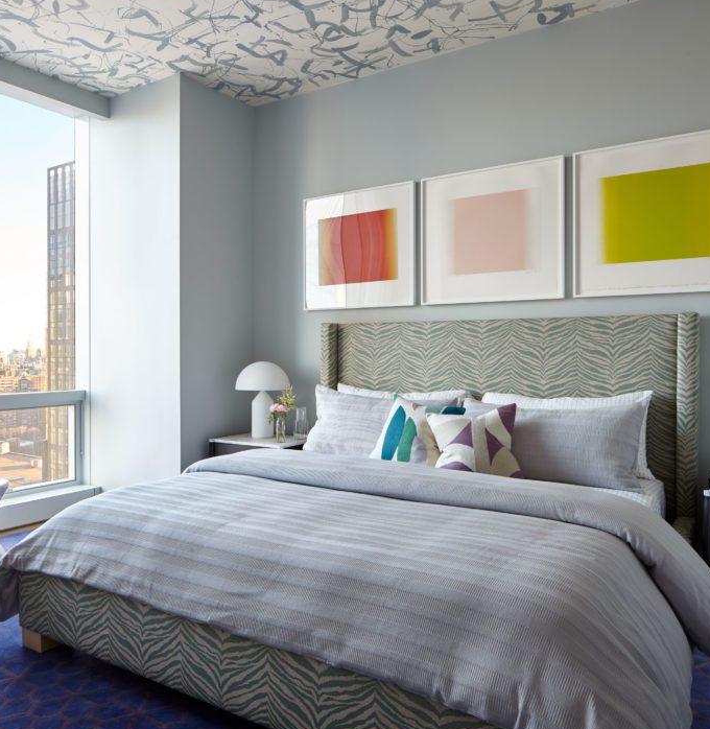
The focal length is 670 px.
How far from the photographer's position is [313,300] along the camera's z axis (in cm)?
449

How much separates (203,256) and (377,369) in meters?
1.35

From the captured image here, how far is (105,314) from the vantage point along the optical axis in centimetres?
451

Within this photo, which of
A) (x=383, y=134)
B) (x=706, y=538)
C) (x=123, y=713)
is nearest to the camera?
(x=123, y=713)

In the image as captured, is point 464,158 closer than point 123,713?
No

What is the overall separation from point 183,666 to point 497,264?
2647mm

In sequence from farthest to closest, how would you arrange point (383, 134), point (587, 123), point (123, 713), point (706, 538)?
1. point (383, 134)
2. point (587, 123)
3. point (706, 538)
4. point (123, 713)

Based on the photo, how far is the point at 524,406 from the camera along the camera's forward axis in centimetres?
340

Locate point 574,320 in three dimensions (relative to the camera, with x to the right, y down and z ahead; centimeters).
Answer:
(113, -23, 356)

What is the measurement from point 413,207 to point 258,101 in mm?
1479

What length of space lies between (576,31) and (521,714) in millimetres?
3363

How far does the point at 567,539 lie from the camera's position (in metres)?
1.99

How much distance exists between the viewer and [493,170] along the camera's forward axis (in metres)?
3.81

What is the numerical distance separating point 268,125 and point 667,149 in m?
2.61

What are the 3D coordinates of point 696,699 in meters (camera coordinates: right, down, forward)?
(1.08, 1.06, 2.27)

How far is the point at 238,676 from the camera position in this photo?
194 cm

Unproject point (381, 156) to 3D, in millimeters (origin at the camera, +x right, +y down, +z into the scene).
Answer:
(168, -1324, 4224)

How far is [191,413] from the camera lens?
4.22 m

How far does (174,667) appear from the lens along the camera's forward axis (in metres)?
2.07

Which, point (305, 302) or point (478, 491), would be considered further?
point (305, 302)

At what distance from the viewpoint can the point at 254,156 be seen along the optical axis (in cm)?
475

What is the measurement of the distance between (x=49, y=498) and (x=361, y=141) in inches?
120

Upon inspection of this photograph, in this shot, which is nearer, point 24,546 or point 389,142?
point 24,546
